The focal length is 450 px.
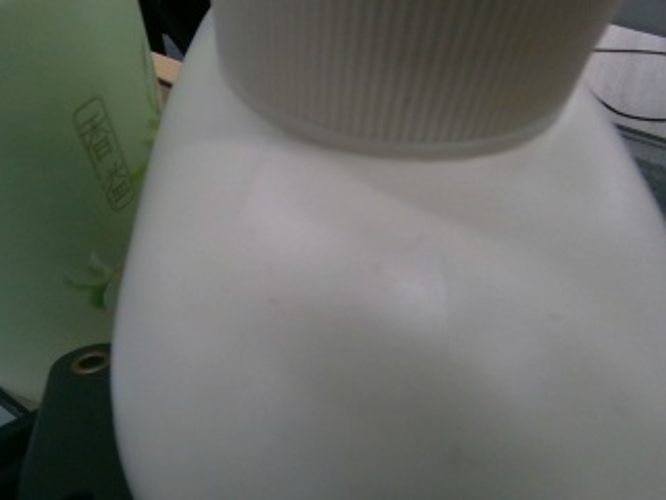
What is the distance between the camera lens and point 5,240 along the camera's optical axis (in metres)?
0.081

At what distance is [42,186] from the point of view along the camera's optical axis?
0.080 metres

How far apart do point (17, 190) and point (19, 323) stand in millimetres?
38

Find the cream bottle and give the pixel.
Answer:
[404, 313]

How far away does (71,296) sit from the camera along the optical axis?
0.325 ft

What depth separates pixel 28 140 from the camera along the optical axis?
0.241ft

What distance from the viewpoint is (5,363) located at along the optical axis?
103 mm

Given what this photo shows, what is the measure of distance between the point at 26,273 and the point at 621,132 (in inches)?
64.58

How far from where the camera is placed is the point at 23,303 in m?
0.094

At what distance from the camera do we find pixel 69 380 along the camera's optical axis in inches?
2.76

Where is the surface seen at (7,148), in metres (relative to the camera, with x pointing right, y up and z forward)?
(-0.054, 0.017, 0.071)

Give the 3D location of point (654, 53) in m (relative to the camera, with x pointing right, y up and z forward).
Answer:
(1.146, 0.704, 1.687)

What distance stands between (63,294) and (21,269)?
0.48 inches

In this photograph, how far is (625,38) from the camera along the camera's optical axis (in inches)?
68.63
